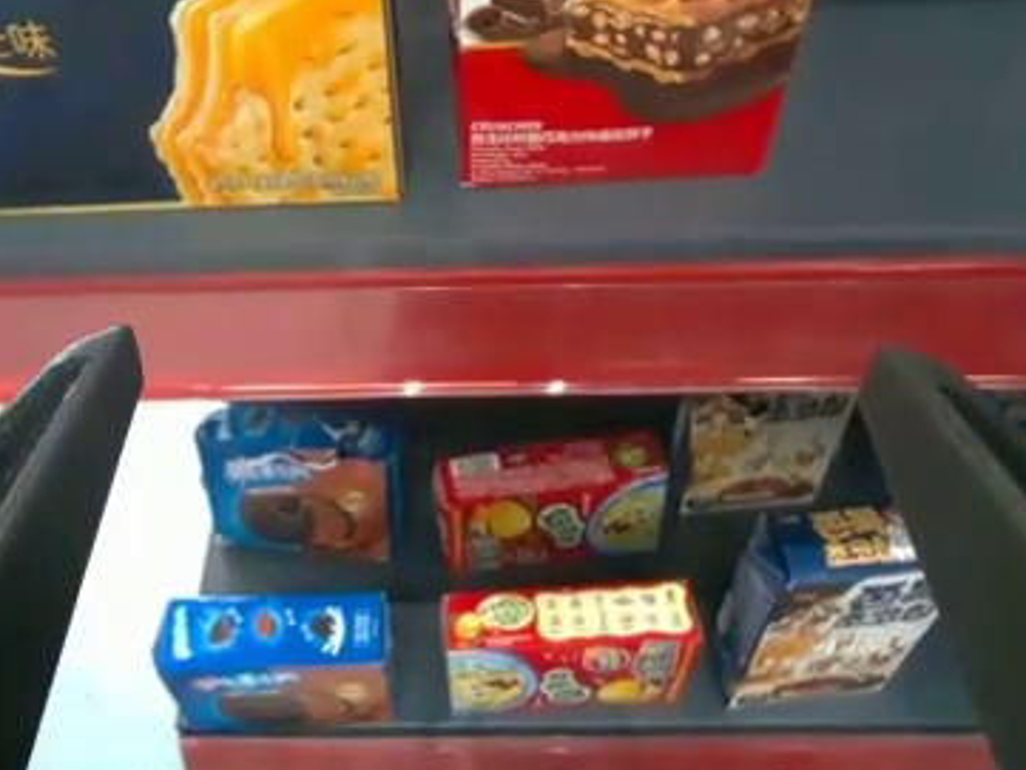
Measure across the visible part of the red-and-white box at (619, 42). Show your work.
Physical span ≈ 8.8 cm
Opposite edges: (459, 42), (797, 42)
Apparent span = 797 − 459 = 338 px
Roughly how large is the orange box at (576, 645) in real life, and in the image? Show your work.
Physical span ≈ 14.5 cm
Opposite edges: (448, 653), (701, 639)
Apparent span = √((701 − 448)² + (653 − 639)²) = 253 px
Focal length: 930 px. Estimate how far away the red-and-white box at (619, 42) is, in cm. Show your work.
Depth = focal length × physical span ÷ apparent span = 930 × 8.8 ÷ 338 = 24.2 cm
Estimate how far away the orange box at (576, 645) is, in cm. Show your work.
Depth = focal length × physical span ÷ apparent span = 930 × 14.5 ÷ 253 = 53.3 cm
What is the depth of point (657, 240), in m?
0.26
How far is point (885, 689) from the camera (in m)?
0.55
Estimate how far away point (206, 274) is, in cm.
26.0
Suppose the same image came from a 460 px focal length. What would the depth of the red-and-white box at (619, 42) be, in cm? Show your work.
Depth = focal length × physical span ÷ apparent span = 460 × 8.8 ÷ 338 = 12.0 cm
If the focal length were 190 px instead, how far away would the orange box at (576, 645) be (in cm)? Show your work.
Depth = focal length × physical span ÷ apparent span = 190 × 14.5 ÷ 253 = 10.9 cm
